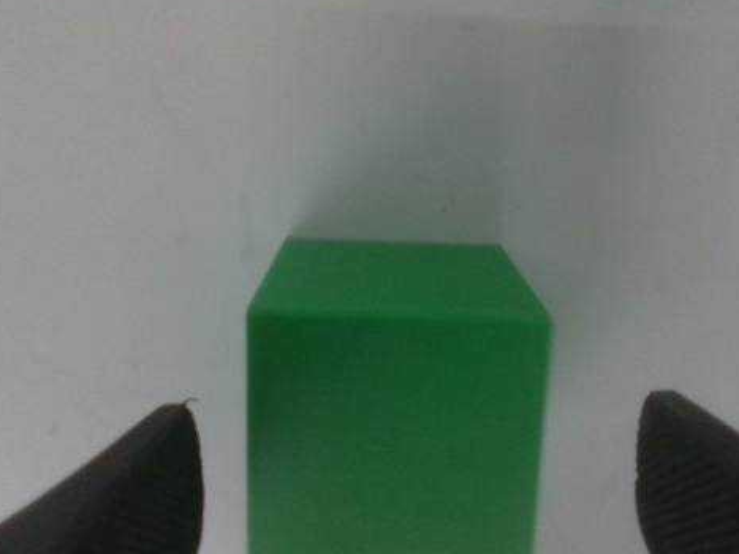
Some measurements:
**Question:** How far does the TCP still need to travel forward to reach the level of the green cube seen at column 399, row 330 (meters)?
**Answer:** ~0.008 m.

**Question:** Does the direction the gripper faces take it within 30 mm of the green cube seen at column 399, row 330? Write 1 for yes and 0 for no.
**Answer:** 1

